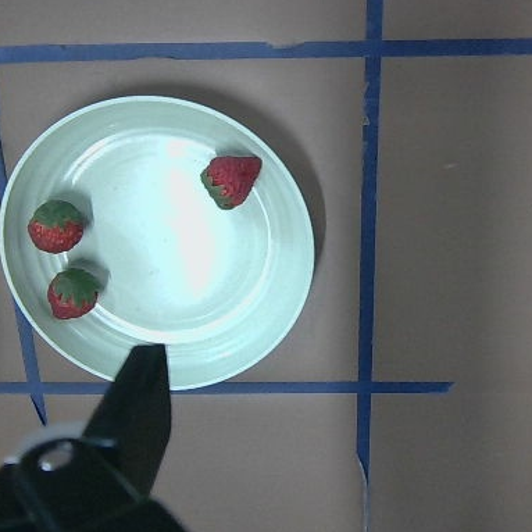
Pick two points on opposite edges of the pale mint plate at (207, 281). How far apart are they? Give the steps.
Real span ~ 19.7 cm
Opposite edges: (0, 218), (312, 263)
Span in pixels = sqrt((312 - 0)**2 + (263 - 218)**2) = 315 px
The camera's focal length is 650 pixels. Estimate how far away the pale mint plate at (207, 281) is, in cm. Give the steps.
Distance from the camera = focal length * real span / span in pixels = 650 * 19.7 / 315 = 40.7 cm
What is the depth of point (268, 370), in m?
0.461
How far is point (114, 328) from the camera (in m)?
0.442
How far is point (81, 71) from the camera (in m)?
0.397
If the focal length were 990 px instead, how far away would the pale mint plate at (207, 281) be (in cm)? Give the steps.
Distance from the camera = focal length * real span / span in pixels = 990 * 19.7 / 315 = 61.9 cm
